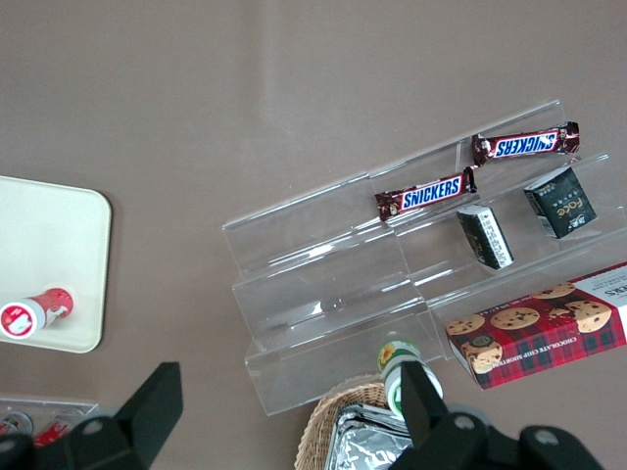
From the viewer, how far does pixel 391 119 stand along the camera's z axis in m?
0.556

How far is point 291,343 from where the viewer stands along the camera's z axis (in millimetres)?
527

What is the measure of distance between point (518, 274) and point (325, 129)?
0.327m

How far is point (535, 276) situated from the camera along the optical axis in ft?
1.723

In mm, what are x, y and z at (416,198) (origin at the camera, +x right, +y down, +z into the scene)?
(127, -44, 506)

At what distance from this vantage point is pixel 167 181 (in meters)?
0.568

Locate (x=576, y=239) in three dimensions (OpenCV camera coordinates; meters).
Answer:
(0.337, 0.010, 0.514)

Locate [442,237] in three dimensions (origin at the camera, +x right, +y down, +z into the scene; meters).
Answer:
(0.182, 0.008, 0.575)

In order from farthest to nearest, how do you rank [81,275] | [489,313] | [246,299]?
[81,275] > [246,299] > [489,313]

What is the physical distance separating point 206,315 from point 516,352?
1.390 feet

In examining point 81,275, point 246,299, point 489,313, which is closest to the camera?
point 489,313

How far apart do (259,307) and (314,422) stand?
0.580ft

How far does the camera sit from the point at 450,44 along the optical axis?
544mm

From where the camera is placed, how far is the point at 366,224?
22.46 inches

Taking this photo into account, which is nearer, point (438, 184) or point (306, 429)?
point (438, 184)

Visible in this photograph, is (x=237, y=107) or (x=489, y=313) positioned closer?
(x=489, y=313)

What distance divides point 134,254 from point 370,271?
13.79 inches

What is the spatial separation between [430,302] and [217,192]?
0.348 meters

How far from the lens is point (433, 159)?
55.9 cm

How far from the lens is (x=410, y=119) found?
1.822ft

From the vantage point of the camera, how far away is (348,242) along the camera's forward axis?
0.566m

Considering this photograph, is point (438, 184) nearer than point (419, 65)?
Yes

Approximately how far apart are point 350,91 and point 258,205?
20.9 cm
